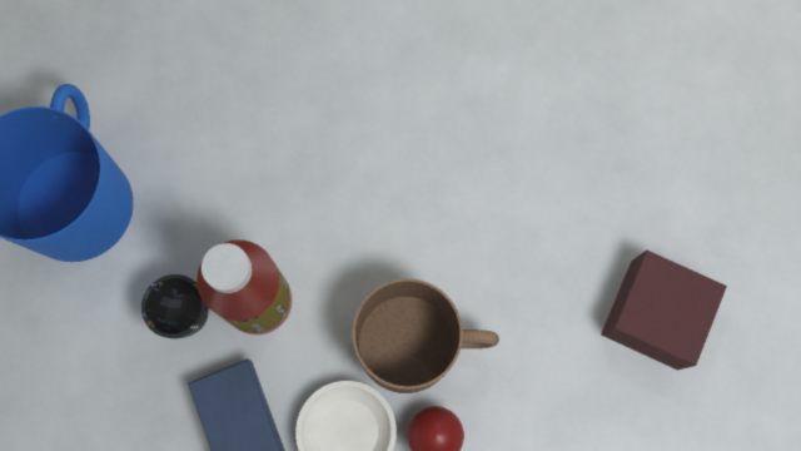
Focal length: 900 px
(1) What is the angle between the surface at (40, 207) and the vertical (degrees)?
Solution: 90
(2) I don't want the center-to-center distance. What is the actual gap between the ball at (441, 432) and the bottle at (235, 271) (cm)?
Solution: 12
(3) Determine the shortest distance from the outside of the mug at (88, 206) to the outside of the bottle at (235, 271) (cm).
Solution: 9
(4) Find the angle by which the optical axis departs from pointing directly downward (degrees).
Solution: 13
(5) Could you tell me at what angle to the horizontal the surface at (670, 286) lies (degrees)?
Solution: 0
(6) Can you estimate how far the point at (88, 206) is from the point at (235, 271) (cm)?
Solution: 14
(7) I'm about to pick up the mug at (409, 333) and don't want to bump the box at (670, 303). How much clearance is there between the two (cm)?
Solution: 9
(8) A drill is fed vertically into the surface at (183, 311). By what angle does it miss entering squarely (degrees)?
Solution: 0
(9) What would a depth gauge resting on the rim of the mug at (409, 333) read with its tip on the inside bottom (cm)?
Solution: 7
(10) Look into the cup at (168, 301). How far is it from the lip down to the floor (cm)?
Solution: 4
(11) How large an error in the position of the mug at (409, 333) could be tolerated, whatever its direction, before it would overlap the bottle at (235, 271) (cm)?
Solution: 6
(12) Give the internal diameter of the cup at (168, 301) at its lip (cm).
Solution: 4
